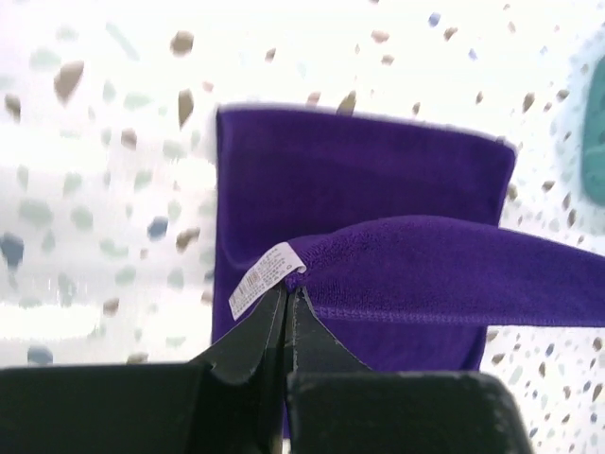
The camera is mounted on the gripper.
between the point at (x=283, y=350) and the point at (x=517, y=194) which is further from camera
1: the point at (x=517, y=194)
2: the point at (x=283, y=350)
1

Tell me how far it is between the point at (x=221, y=107) and the point at (x=60, y=203).
1: 26 centimetres
2: 52 centimetres
3: 13 centimetres
3

What is the range offset of the point at (x=503, y=31) behind the point at (x=60, y=203)?
1: 14 centimetres
2: 28 centimetres
3: 106 centimetres
4: 54 centimetres
1

In this picture, how far from the camera is the point at (x=287, y=189)?
1: 30 centimetres
2: 15 centimetres
3: 120 centimetres
4: 60 centimetres
1

Give me the range from the camera to the point at (x=221, y=107).
1: 61 centimetres
2: 28 centimetres
2

please estimate depth for the point at (x=177, y=204)
1: 17 centimetres
2: 27 centimetres
2

What is the direct line distance between the point at (x=283, y=350) and the point at (x=287, y=189)?
1: 22 centimetres
2: 47 centimetres
1

